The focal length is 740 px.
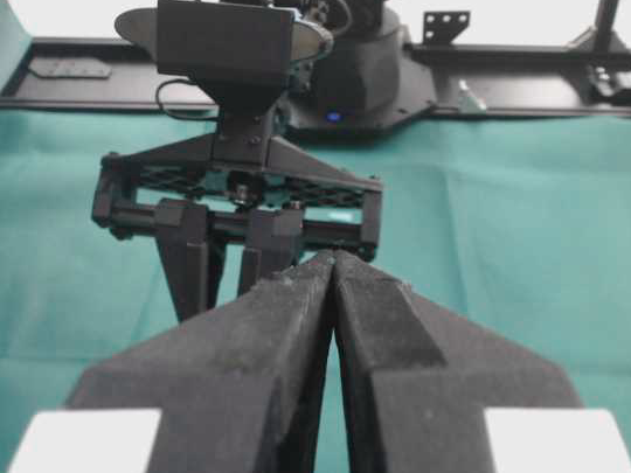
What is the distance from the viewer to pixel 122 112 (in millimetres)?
719

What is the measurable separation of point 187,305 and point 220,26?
4.80 inches

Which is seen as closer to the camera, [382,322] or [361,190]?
[382,322]

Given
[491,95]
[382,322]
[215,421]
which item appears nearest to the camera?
[215,421]

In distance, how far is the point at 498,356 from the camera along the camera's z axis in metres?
0.066

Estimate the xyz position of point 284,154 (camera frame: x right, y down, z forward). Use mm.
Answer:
(-14, -38, 345)

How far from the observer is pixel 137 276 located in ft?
1.739

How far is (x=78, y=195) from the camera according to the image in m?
0.609

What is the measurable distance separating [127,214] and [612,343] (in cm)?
32.8

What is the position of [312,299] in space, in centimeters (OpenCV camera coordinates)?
(0.0, 0.8, 9.3)

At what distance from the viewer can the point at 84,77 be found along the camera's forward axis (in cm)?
76.7

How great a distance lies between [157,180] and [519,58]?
0.583m

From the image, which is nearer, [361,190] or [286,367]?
[286,367]

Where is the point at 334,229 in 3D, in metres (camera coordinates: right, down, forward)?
(0.009, -0.003, 0.347)

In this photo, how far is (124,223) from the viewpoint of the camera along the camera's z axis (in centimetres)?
34.6

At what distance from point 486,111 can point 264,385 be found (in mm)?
702

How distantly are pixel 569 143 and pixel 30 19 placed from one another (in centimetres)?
64.6

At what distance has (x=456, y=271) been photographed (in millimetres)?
537

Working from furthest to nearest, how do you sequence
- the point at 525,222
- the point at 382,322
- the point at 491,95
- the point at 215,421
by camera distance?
1. the point at 491,95
2. the point at 525,222
3. the point at 382,322
4. the point at 215,421

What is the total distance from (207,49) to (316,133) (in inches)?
15.96

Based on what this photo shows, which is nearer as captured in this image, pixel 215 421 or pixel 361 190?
pixel 215 421

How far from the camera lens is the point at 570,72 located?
809 millimetres

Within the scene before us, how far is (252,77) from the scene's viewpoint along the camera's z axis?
0.298 m
